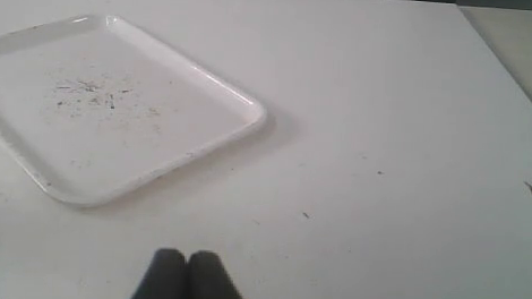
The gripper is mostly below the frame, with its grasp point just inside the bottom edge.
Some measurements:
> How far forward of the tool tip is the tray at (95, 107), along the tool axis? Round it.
0.34 metres
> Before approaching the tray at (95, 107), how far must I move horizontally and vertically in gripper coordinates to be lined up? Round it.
left by 0.07 metres, then down by 0.06 metres
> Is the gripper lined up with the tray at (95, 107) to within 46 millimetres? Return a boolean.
false
